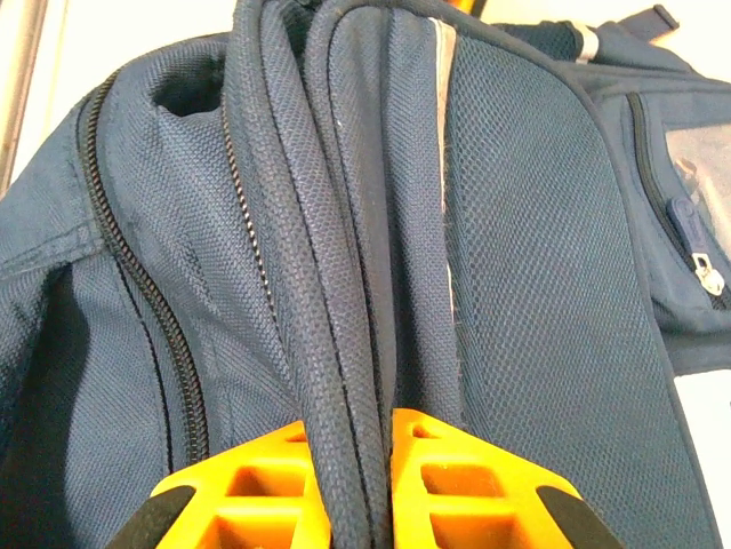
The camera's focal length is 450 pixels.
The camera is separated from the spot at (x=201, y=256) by 10.3 centimeters.
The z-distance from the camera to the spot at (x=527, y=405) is 12.3 centimeters.
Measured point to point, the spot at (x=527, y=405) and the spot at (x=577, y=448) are 2.2 centimeters apart.
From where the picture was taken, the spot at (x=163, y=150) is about 10.2 centimeters away.
